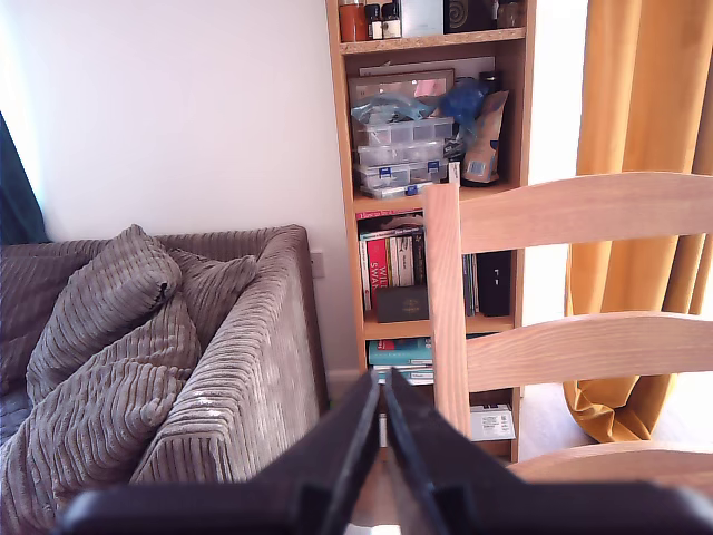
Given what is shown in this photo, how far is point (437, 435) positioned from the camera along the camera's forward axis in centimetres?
9.4

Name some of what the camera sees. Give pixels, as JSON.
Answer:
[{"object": "grey corduroy sofa", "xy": [167, 369]}]

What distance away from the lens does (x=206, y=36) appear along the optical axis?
1.299 m

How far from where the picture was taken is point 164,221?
147.5 centimetres

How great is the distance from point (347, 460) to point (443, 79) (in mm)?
1240

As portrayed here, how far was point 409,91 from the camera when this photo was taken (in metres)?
1.217

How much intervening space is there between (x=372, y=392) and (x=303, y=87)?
1330 millimetres

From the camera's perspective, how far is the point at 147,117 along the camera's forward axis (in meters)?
1.376

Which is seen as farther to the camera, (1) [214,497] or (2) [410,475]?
(2) [410,475]

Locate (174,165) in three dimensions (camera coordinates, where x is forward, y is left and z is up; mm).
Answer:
(1420, 521, 281)

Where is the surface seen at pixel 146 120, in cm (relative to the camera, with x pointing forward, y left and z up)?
(138.0, 58.2, 39.4)

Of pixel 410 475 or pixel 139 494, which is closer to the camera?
pixel 139 494

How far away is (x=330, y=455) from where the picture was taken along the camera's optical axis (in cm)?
8.7

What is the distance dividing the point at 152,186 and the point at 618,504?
5.055 ft

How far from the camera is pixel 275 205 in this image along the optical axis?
1.454 metres

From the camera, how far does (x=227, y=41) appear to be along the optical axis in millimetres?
1302
